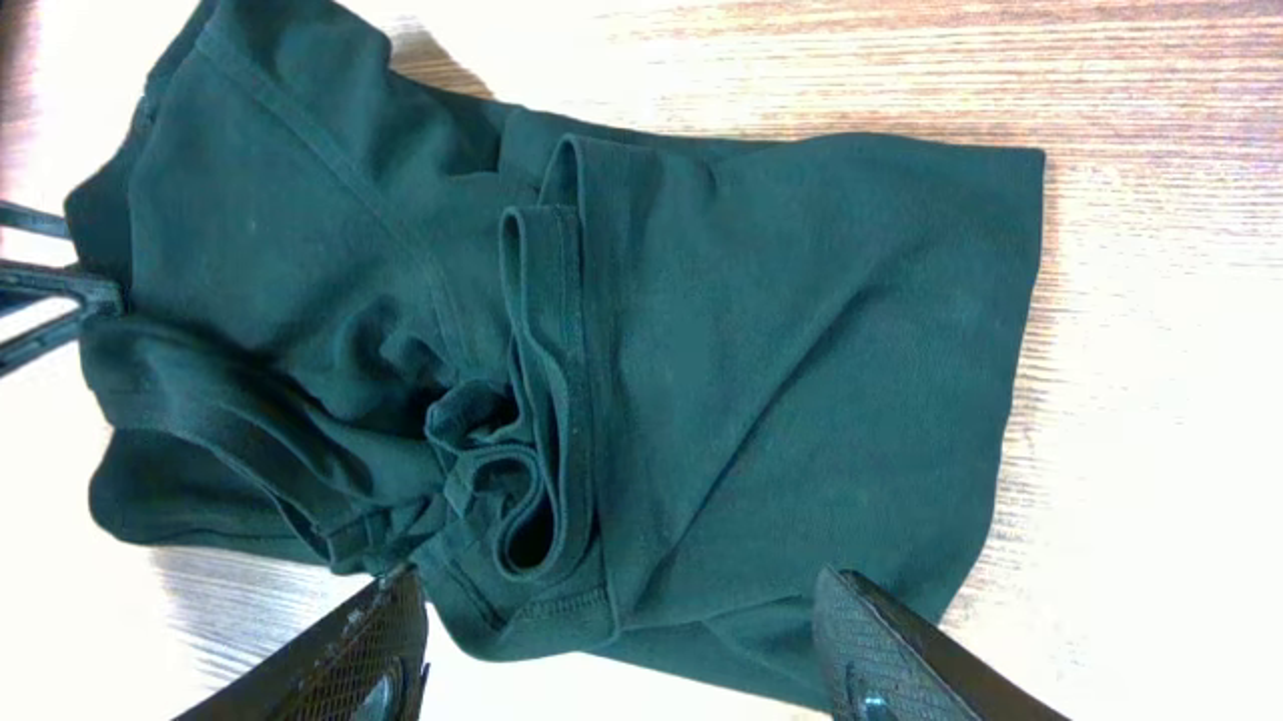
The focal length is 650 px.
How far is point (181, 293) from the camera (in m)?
0.25
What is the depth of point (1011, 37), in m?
0.22
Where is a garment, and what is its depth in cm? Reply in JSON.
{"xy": [700, 301], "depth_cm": 20.8}
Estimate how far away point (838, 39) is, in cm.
23.4
